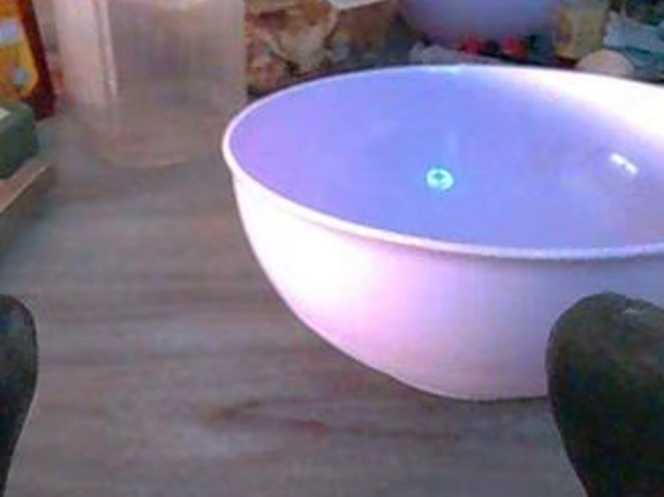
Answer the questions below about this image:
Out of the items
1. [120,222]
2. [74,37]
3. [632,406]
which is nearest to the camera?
[632,406]

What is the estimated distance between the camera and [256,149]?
22.9 cm

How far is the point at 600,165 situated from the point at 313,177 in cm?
8.7

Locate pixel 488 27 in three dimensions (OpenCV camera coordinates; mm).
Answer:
(94, -135, 523)

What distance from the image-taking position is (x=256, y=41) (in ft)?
1.463

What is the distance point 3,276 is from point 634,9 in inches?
18.93

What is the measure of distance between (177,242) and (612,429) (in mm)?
229

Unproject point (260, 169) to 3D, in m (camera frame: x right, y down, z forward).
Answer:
(-0.020, -0.022, 0.226)

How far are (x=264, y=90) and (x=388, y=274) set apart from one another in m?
0.307

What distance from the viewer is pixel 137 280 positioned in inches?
10.67

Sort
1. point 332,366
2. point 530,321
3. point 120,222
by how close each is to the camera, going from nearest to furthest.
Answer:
point 530,321, point 332,366, point 120,222

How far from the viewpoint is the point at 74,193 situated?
338 mm

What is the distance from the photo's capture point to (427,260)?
0.531 ft

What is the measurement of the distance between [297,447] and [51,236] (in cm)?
15.2

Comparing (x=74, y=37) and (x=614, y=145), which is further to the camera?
(x=74, y=37)

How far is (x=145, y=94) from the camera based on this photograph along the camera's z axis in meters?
0.354

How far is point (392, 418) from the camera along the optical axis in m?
0.208

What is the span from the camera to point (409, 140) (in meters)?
0.272

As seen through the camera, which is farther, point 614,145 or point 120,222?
point 120,222

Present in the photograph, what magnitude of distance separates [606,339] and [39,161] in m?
0.283

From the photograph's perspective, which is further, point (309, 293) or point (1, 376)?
point (309, 293)

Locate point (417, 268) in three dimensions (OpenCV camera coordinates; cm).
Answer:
(1.6, 0.4, 16.4)

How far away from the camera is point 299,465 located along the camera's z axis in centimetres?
19.2
